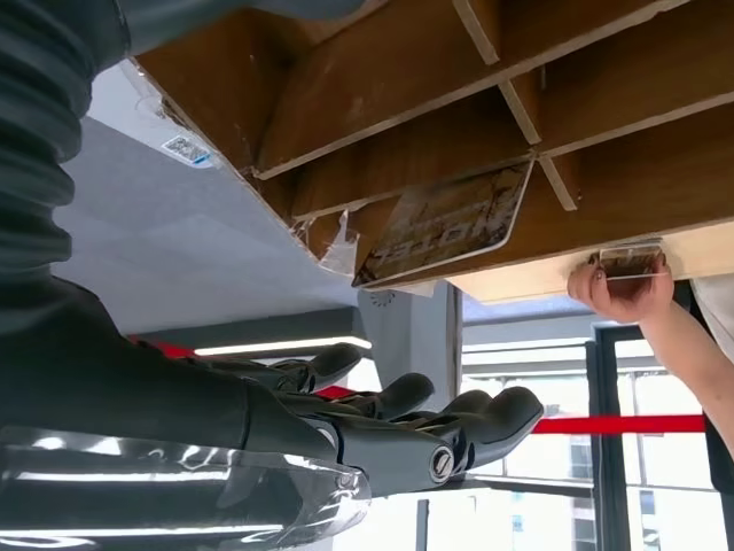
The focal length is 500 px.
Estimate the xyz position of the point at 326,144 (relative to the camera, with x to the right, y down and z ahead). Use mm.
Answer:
(-11, -36, 138)

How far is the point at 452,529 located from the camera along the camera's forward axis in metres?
3.707

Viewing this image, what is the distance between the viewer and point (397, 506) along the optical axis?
360.9cm

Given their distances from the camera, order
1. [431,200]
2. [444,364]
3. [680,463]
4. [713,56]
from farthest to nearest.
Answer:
[680,463], [444,364], [431,200], [713,56]

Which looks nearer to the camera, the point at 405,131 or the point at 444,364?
the point at 405,131

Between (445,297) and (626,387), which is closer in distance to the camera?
(445,297)

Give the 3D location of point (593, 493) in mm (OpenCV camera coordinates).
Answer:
(1496, 1435, 3116)

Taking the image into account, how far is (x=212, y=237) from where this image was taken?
8.080ft

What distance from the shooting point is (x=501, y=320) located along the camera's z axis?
3627mm

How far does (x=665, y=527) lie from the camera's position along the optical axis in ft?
9.450

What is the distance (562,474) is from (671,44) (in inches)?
151.99

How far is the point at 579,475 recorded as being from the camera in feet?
10.958

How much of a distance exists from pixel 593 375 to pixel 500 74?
3.712 meters

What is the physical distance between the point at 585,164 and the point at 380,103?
2.26 inches

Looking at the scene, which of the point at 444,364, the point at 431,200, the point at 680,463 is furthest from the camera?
the point at 680,463

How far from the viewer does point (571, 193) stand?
0.399ft

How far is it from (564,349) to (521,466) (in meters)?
0.943

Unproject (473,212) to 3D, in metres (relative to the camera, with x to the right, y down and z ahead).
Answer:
(0.025, -0.015, 0.116)

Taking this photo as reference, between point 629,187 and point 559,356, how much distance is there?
3.900 metres

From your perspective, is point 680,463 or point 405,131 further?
point 680,463

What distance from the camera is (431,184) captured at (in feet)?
0.453

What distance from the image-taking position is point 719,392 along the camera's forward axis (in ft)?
1.979

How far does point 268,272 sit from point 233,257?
0.264 meters
